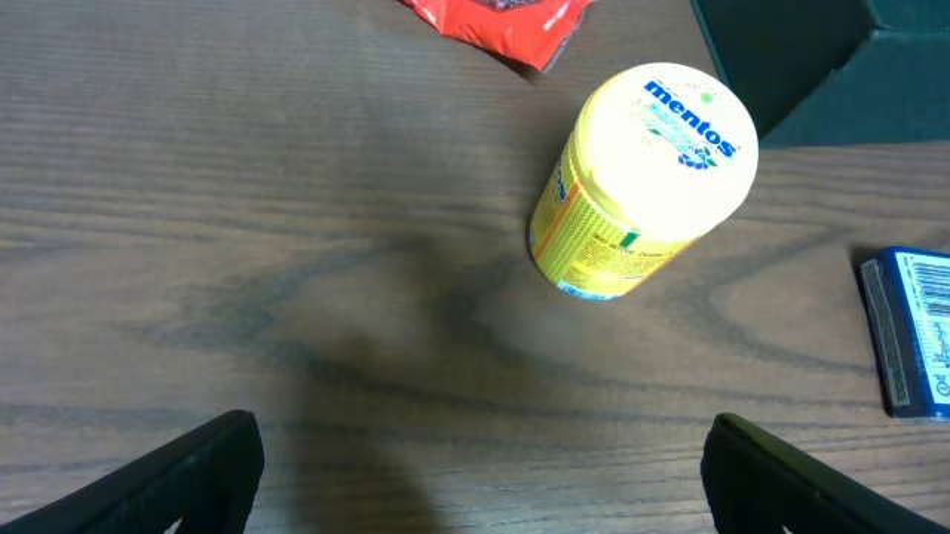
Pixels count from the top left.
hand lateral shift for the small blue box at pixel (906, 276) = Right by 19.3 cm
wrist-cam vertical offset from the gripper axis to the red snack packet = Up by 7.4 cm
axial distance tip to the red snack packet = 19.3 cm
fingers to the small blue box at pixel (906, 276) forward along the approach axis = 12.1 cm
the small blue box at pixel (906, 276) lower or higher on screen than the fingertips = Higher
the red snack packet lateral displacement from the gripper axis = Right by 2.2 cm
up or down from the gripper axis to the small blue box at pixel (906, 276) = Down
